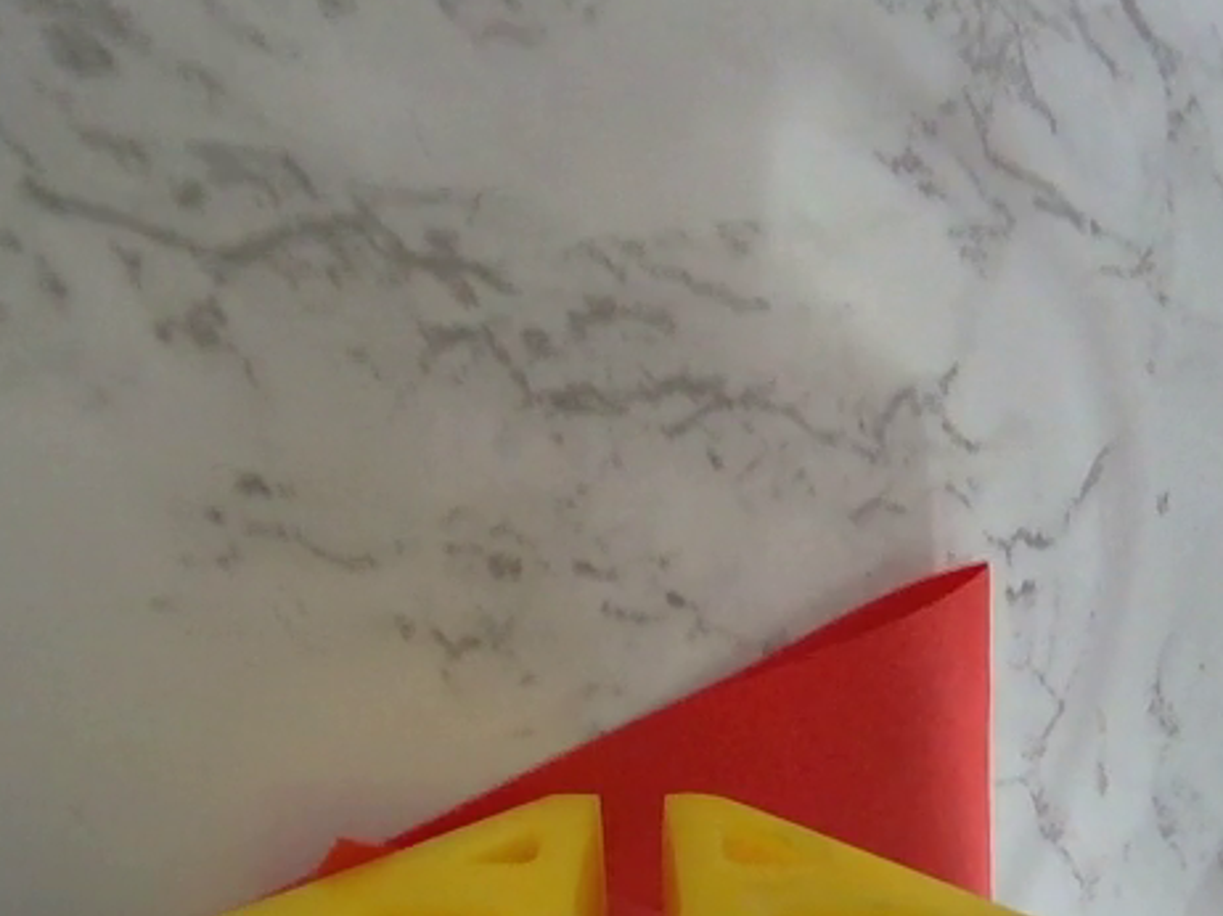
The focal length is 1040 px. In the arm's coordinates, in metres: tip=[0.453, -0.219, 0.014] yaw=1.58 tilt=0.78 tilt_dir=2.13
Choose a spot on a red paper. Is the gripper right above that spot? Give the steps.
Red paper: pixel (851, 734)
Where the gripper would land: (621, 842)
Offset right in the image ≈ 0.031 m
Offset up in the image ≈ 0.004 m
Image right, in the arm's axes = (cos(yaw), sin(yaw)) = (cos(1.58), sin(1.58)) = (-0.009, 1.000)
Image up, in the arm's axes = (-sin(yaw), cos(yaw)) = (-1.000, -0.009)
Move = offset right * image right + offset up * image up = 0.031 * (-0.009, 1.000) + 0.004 * (-1.000, -0.009) = (-0.004, 0.031) m
New position = tip + move = (0.453, -0.219) + (-0.004, 0.031) = (0.449, -0.188) m
Length of the move = sqrt((-0.004)^2 + 0.031^2) = 0.031 m
Lined up (within 0.02 m)? 0.031 >= 0.02, so no
